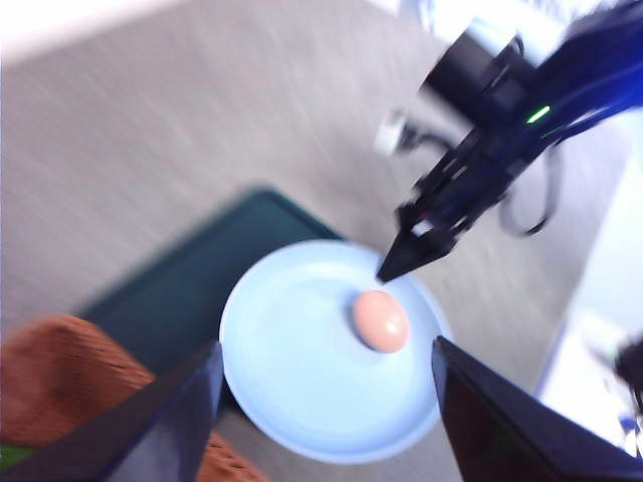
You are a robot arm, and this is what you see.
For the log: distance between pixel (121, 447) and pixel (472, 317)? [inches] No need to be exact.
Roughly 19 inches.

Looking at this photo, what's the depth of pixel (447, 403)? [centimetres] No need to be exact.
Roughly 11 centimetres.

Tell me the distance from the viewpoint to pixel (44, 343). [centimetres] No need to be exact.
Roughly 36 centimetres.

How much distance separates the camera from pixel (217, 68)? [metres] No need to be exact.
Roughly 0.73 metres.

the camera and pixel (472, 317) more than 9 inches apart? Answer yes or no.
Yes.

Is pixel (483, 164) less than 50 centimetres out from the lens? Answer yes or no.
Yes.

